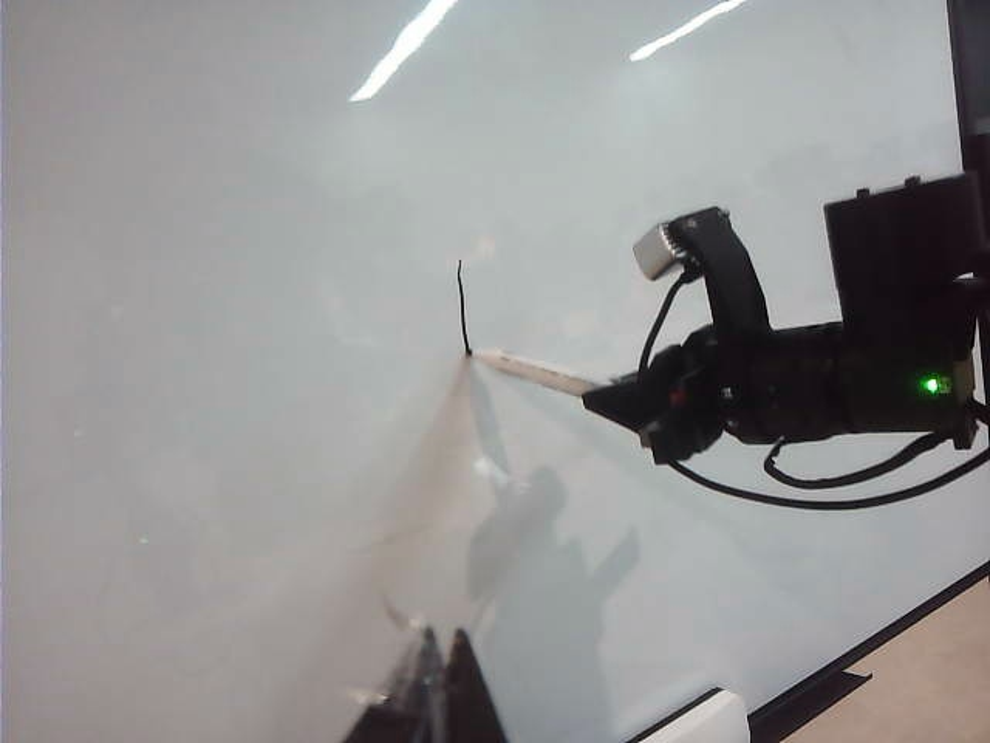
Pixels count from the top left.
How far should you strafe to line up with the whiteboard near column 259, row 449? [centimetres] About 15.4 centimetres to the left, I think.
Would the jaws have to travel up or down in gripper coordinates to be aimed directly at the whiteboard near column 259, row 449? It's down in the gripper's frame.
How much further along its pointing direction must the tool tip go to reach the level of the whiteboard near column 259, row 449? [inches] 12.0 inches forward.
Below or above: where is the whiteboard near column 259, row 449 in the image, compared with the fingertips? In the image, the whiteboard near column 259, row 449 is above the fingertips.
